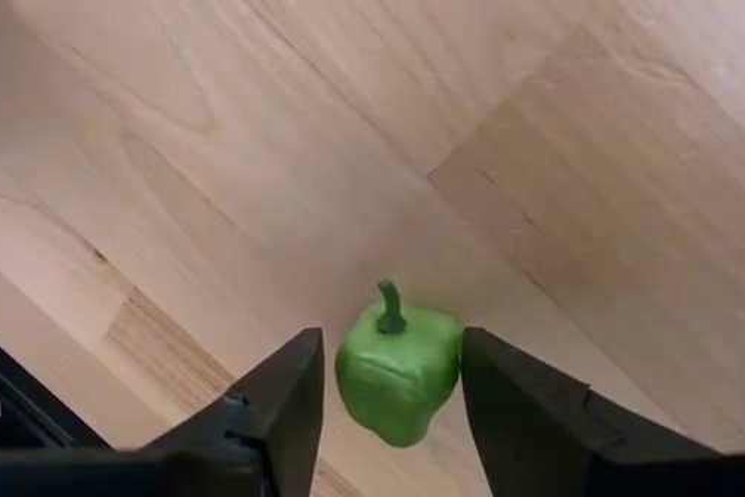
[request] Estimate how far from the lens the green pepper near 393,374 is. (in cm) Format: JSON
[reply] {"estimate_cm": 10.0}
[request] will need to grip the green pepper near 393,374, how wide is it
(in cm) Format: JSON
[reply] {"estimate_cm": 2.6}
